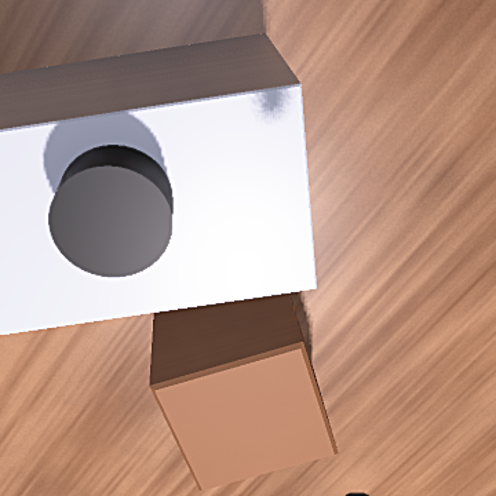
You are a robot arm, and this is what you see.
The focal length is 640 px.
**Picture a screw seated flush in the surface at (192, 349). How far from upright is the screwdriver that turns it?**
approx. 90 degrees

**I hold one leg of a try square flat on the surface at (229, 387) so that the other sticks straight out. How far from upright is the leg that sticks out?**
approx. 0 degrees

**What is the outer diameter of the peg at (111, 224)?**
approx. 0.03 m

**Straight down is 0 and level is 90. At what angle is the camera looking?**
approx. 28 degrees

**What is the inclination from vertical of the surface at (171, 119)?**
approx. 90 degrees

